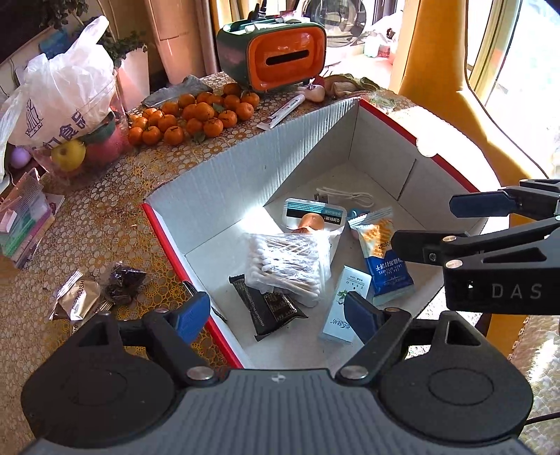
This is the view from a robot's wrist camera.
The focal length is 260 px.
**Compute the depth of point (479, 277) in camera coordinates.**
approximately 7.3 centimetres

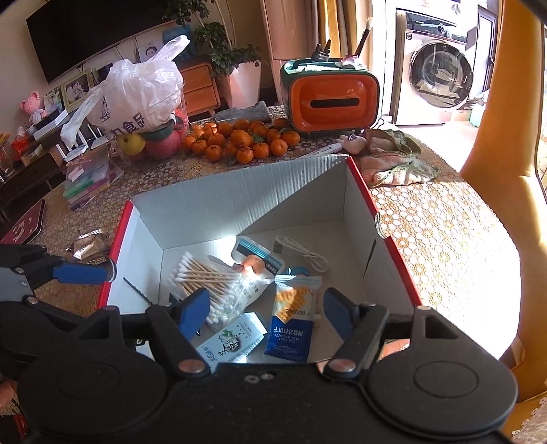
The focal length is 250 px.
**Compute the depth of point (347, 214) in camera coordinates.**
approximately 32.1 centimetres

